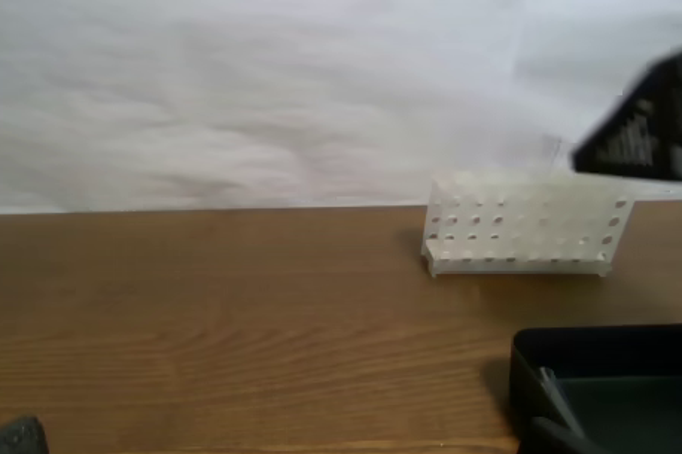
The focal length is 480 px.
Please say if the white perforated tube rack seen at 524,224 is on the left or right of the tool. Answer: Right.
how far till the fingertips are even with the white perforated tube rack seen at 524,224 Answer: About 37 cm.
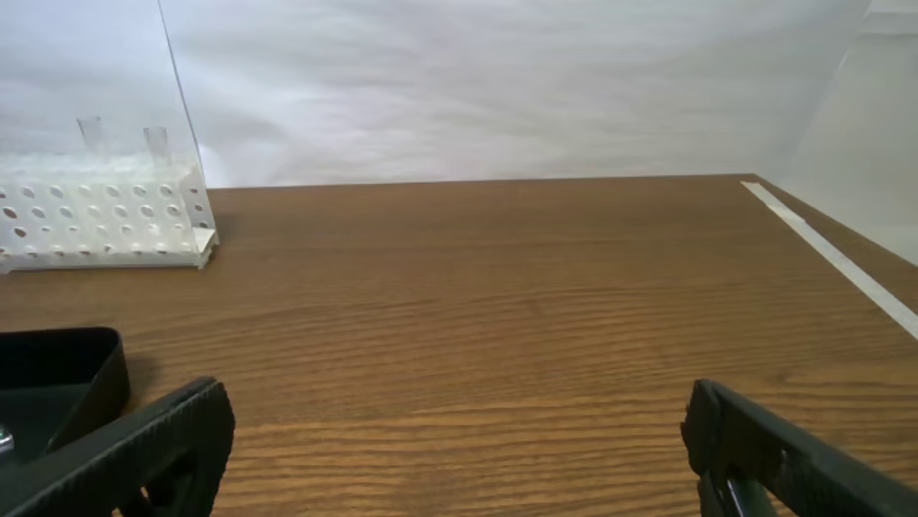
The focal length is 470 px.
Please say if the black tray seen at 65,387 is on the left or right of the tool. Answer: Left.
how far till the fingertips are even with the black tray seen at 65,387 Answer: About 13 cm.
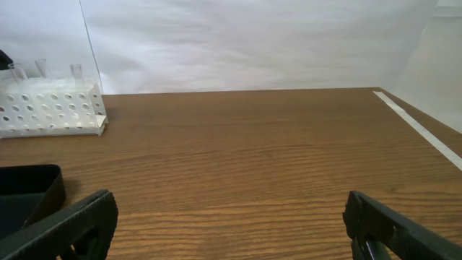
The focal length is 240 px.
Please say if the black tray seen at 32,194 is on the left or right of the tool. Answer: Left.
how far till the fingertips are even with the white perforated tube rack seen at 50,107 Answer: About 28 cm.
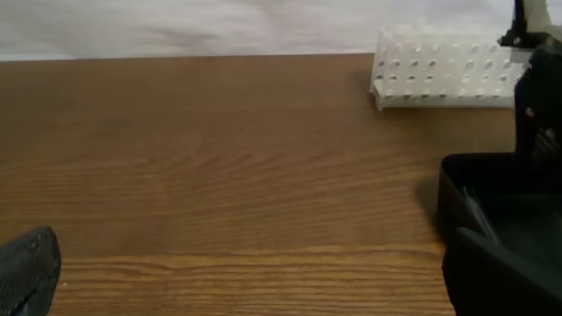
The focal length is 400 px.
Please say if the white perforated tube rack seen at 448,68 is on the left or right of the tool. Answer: Right.
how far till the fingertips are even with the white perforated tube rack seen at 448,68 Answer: About 37 cm.
